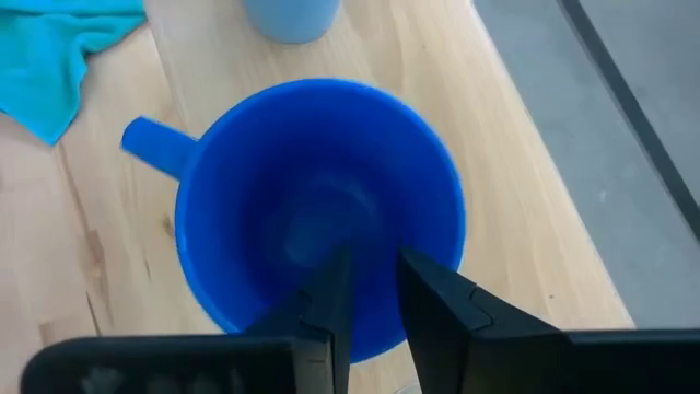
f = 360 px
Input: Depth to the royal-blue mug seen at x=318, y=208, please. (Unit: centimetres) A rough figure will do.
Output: 15 centimetres.
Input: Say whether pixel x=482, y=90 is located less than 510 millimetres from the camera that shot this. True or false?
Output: True.
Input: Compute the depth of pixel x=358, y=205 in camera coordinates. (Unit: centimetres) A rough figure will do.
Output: 15 centimetres.
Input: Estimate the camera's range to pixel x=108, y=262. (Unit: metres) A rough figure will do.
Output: 0.33 metres.
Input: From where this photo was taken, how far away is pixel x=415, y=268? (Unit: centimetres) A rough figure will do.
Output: 9 centimetres.
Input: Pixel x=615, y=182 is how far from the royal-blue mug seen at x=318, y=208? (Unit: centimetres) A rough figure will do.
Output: 151 centimetres.
